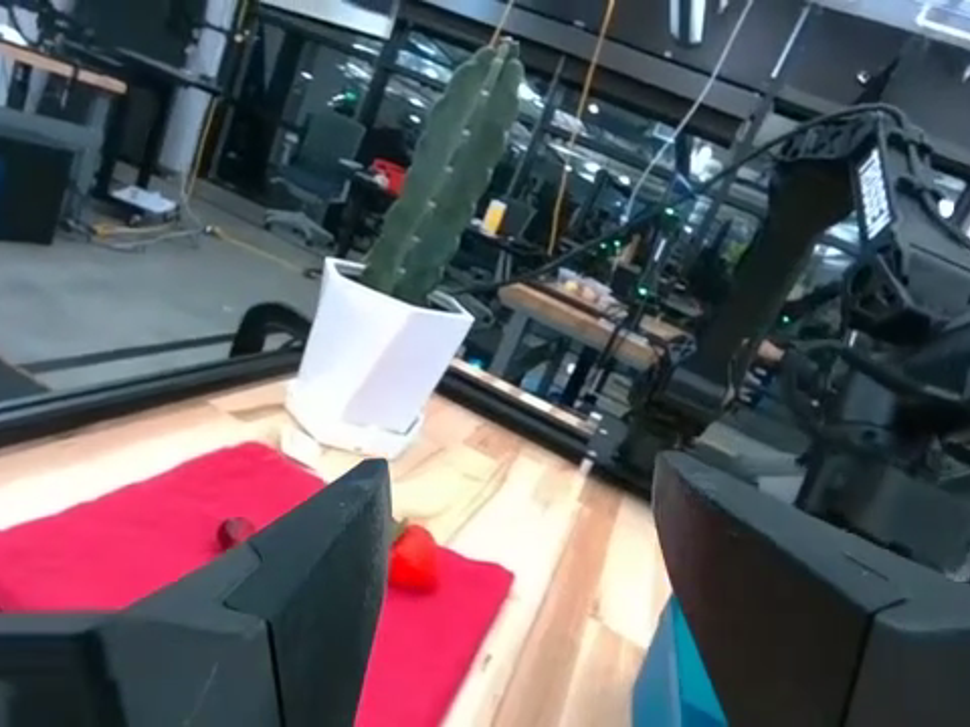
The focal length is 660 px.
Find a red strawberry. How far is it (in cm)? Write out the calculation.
Pixel: (415, 548)
Edge pixels: (411, 590), (415, 526)
Span in pixels = √((415 - 411)² + (590 - 526)²) = 64 px
Actual span ≈ 4.0 cm
Distance from the camera = focal length × actual span / span in pixels = 660 × 4.0 / 64 = 41.2 cm
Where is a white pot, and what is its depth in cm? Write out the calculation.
Pixel: (382, 346)
Edge pixels: (309, 342), (434, 387)
Span in pixels = √((434 - 309)² + (387 - 342)²) = 133 px
Actual span ≈ 11.6 cm
Distance from the camera = focal length × actual span / span in pixels = 660 × 11.6 / 133 = 57.6 cm
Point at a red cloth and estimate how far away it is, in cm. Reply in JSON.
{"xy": [91, 556], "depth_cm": 33.5}
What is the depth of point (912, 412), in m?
0.338
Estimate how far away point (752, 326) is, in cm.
65.5
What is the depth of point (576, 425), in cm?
86.0
